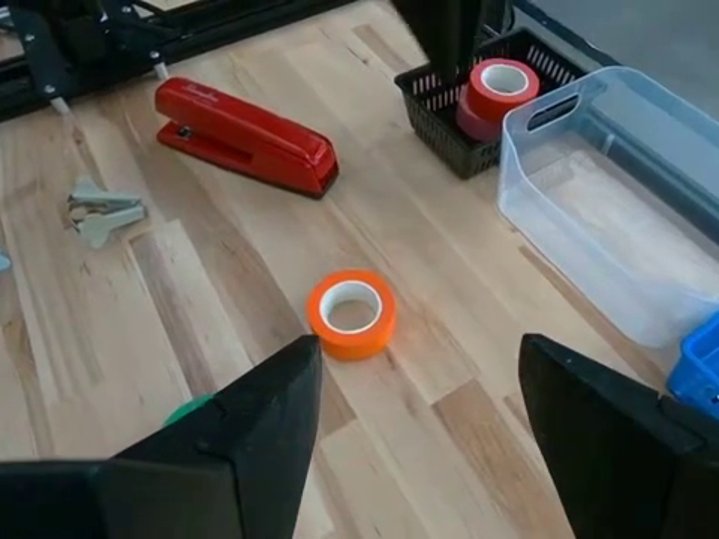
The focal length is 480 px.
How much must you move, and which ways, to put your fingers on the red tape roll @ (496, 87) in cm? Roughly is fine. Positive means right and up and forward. +10, +6, +38
